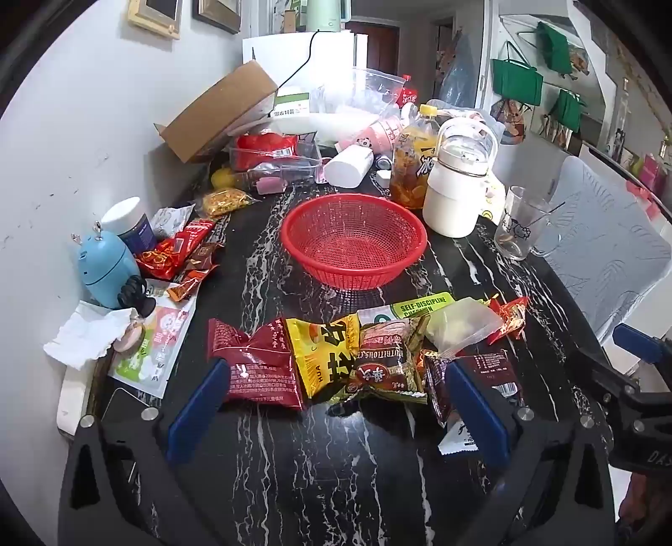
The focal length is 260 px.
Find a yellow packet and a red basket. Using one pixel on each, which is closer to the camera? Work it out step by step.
Yellow packet: at (325, 349), depth ≈ 21.8 cm
Red basket: at (353, 241), depth ≈ 38.2 cm
Comparison: 21.8 < 38.2
Answer: yellow packet
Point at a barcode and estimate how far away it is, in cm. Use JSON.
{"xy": [509, 389], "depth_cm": 16.3}
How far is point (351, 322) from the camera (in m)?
0.249
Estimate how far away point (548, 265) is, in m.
0.366
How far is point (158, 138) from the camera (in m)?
0.403
